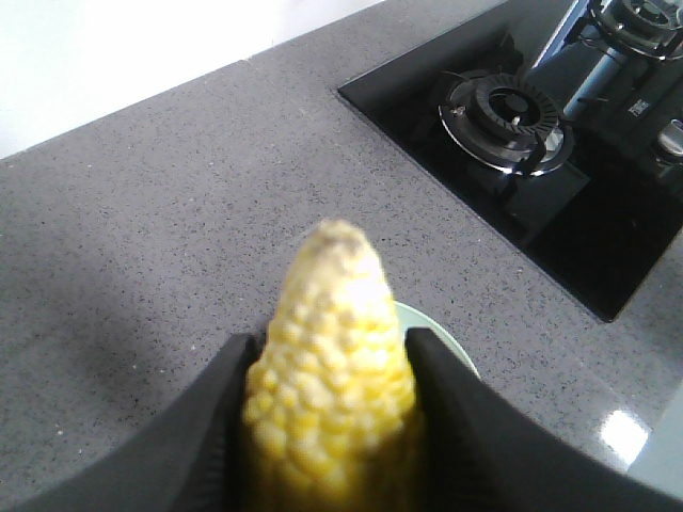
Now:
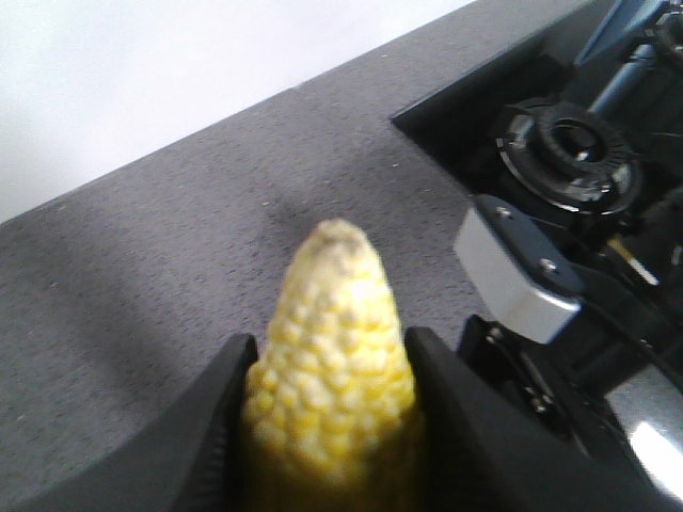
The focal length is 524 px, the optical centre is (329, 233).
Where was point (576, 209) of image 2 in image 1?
[510, 170]
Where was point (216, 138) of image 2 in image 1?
[165, 104]
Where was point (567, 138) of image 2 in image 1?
[503, 104]
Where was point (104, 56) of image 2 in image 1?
[46, 15]
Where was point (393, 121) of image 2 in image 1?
[339, 90]
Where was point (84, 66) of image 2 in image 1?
[28, 24]
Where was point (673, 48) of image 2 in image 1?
[616, 27]
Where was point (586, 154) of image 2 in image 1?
[520, 118]
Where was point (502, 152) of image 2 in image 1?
[442, 119]
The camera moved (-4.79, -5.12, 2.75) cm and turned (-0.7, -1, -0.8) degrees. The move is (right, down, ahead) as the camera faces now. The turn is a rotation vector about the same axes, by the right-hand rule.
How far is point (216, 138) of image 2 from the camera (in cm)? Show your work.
In image 1: (165, 104)
Lens distortion: small
Without the rotation = (165, 104) rotated by (0.7, 1, 0.8) degrees = (176, 96)
Parallax in y = 96 - 138 = -42 px
Pixels from centre = 96 - 233 = -137 px
Depth = (focal length * move down - pixels from centre * move ahead) / parallax = (524 * (-5.12) - (-137) * 2.75) / (-42) = (-2682.88 - (-376.75)) / (-42) = -2306.13 / (-42) = 54.9 cm
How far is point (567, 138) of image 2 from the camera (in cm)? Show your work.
In image 1: (503, 104)
Lens distortion: small
Without the rotation = (503, 104) rotated by (0.7, 1, 0.8) degrees = (516, 99)
Parallax in x = 516 - 567 = -51 px
Pixels from centre = 516 - 329 = 187 px
Depth = (focal length * move right - pixels from centre * move ahead) / parallax = (524 * (-4.79) - 187 * 2.75) / (-51) = (-2509.96 - 514.25) / (-51) = -3024.21 / (-51) = 59.3 cm
